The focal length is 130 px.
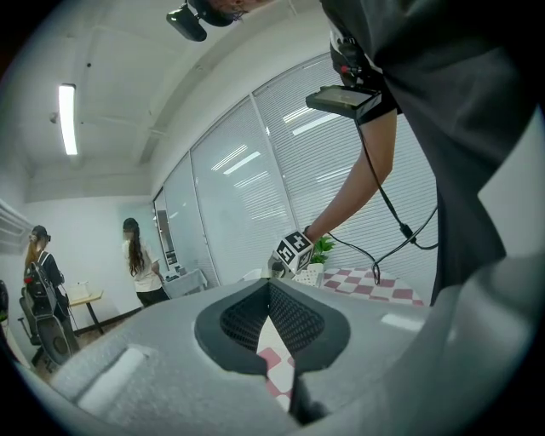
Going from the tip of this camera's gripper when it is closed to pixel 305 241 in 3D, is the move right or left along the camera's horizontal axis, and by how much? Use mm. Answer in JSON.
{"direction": "right", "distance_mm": 77}

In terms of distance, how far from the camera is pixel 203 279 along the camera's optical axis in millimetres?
1579

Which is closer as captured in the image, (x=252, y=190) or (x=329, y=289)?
(x=329, y=289)

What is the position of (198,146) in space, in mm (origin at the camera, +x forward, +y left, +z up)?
(1423, 943, 915)

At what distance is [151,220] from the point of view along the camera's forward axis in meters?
2.382

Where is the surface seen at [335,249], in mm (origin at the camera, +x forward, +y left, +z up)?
(836, -449, -233)

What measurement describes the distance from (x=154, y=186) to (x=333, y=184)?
3431mm

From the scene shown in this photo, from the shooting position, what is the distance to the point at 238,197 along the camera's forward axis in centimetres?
117.0

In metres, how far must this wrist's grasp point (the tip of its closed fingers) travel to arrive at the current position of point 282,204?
0.883

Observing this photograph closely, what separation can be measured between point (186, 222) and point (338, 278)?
6.291 feet

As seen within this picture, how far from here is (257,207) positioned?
1.085 m

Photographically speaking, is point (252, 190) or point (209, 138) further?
point (209, 138)

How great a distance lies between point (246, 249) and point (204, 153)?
48.33 inches

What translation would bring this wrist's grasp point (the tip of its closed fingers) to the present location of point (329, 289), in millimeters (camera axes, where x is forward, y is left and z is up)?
(485, -303, -335)

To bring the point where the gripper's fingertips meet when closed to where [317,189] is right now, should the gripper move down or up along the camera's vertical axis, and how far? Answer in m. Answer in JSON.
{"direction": "up", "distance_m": 0.241}

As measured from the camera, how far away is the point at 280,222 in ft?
3.279

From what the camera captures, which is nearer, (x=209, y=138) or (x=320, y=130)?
(x=320, y=130)

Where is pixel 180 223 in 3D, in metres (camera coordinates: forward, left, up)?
(1.757, 1.403, -0.115)

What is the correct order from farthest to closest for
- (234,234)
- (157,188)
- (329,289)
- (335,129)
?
(157,188) > (234,234) > (335,129) > (329,289)

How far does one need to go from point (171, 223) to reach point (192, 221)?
775 mm

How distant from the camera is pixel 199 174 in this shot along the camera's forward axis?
1433mm

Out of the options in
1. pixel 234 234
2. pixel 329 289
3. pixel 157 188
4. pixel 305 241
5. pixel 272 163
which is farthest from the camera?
pixel 157 188

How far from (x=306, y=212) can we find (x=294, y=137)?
584 millimetres

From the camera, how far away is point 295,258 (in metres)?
0.281

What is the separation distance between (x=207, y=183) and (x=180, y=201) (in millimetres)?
756

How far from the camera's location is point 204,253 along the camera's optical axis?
151.5 cm

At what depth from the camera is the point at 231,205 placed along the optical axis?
122.4cm
